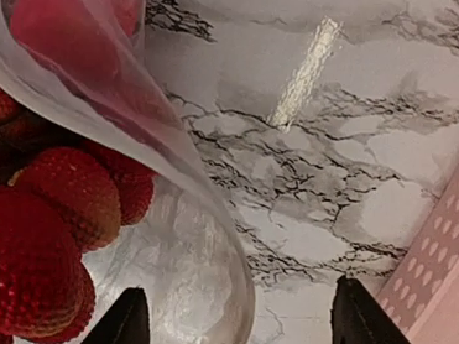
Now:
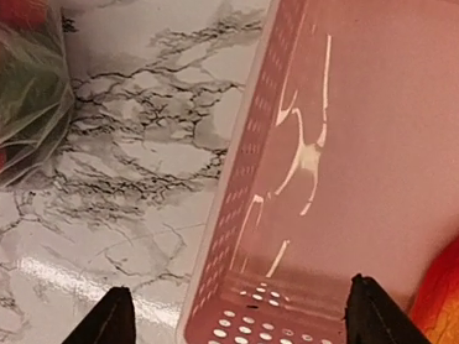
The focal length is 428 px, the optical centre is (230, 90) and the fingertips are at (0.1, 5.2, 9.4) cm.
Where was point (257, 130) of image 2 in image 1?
[435, 253]
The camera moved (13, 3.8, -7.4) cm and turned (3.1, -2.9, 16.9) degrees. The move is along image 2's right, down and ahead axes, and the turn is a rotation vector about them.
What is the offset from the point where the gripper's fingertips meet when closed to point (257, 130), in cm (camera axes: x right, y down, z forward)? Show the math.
In image 1: (435, 253)
Lens distortion: too large to triangulate
Estimated depth ≈ 27.0 cm
Right of the camera = (x - centre x) * depth / focal length = (257 - 230) * 27.0 / 428 = 1.7 cm
Down from the camera = (y - centre y) * depth / focal length = (130 - 90) * 27.0 / 428 = 2.5 cm
Offset = (right, down, depth) - fingertips = (1.7, 2.5, 27.0) - (0.1, 5.2, 9.4) = (1.6, -2.7, 17.6) cm
Between the fingers? no
